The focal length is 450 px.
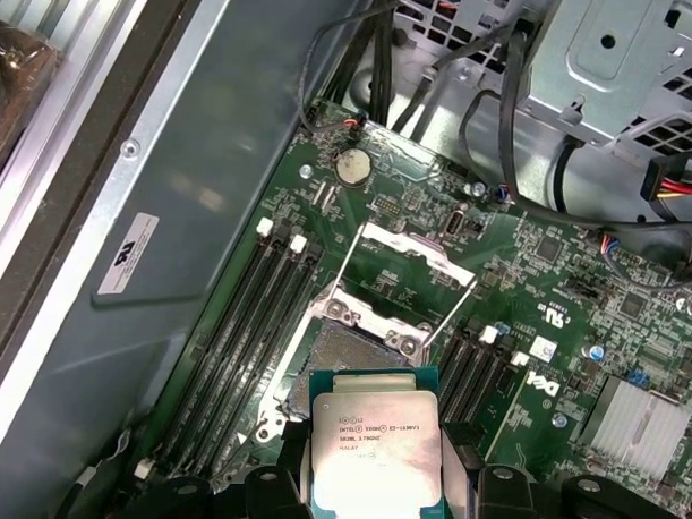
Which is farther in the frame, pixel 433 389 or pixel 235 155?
pixel 235 155

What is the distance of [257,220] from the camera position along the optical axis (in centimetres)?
26.2

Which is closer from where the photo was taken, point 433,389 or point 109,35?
point 433,389

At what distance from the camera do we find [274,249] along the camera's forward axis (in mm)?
255

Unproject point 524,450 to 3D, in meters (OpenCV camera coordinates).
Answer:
(0.103, 0.110, 0.254)

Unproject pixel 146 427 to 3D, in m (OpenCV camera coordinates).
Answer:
(-0.115, 0.097, 0.256)

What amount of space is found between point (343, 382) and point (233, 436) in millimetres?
138

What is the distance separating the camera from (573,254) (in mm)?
259

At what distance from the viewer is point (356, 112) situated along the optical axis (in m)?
0.262

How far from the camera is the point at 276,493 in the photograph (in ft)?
0.316

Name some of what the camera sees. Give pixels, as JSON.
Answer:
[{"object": "cpu cover", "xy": [411, 237]}]

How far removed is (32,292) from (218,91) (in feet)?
0.279

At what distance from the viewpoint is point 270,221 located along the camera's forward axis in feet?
0.802

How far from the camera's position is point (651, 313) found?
0.256 meters

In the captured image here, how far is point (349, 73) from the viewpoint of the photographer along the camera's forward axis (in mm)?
280

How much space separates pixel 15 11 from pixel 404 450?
35.5 cm

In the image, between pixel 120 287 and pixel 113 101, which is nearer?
pixel 113 101

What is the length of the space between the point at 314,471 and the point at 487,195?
0.183m
